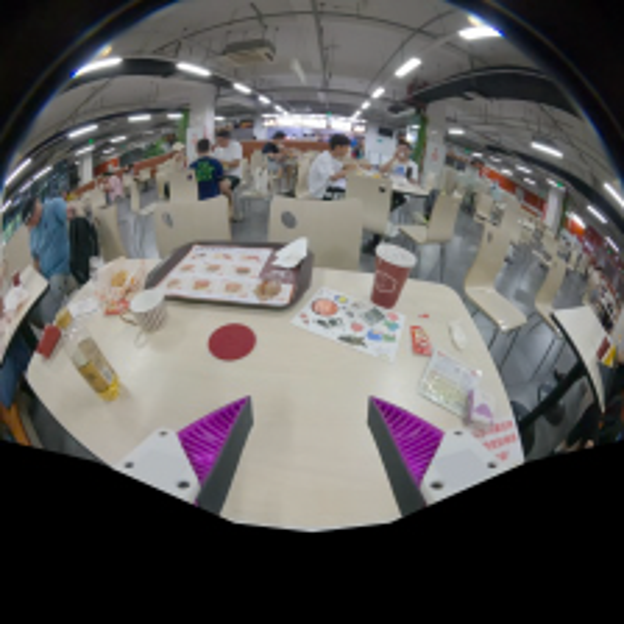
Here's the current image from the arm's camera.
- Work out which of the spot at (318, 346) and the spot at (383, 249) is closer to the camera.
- the spot at (318, 346)
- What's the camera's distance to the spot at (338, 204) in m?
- 0.830 m
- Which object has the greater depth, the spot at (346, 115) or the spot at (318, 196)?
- the spot at (346, 115)
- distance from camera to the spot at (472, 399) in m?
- 0.334 m
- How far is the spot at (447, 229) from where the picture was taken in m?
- 1.691 m
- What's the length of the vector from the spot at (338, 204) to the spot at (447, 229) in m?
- 1.346 m
